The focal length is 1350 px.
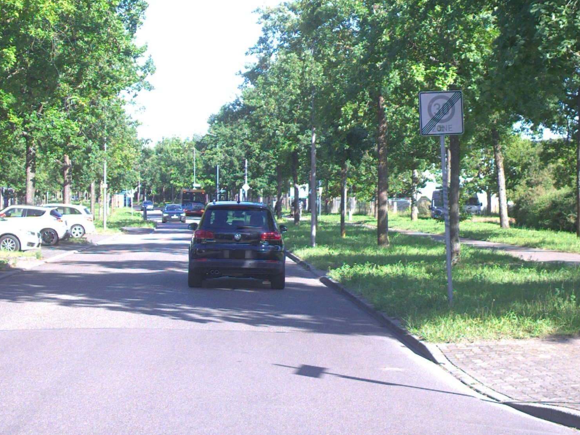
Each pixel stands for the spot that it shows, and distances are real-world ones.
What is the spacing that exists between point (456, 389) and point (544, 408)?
4.52 feet

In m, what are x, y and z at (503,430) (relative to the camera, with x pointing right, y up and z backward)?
(1.56, -1.54, -9.85)

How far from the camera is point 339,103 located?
4394 cm

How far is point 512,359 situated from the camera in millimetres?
14086

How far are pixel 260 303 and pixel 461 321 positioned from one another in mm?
6157

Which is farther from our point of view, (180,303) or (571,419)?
(180,303)

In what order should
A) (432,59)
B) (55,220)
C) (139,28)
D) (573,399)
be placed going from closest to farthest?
(573,399) < (432,59) < (139,28) < (55,220)

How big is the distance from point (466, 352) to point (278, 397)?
366cm

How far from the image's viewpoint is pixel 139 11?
109ft

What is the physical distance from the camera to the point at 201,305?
69.5 feet

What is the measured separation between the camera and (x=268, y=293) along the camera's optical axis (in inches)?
967

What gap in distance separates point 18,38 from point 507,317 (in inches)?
880

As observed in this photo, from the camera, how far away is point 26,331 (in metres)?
17.1

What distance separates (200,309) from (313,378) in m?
8.01

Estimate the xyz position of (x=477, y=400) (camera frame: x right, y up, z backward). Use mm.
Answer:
(1560, -1516, -11213)

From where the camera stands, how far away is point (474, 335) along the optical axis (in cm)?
1520

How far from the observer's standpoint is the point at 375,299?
21.7 meters

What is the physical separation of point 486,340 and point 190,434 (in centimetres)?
639

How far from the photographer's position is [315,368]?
13.5 metres

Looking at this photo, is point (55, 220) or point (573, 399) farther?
point (55, 220)

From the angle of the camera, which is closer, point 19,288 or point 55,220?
point 19,288

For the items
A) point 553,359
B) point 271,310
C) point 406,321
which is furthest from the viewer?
point 271,310

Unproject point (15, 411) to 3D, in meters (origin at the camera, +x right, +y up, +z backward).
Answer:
(-2.09, -1.47, -10.27)
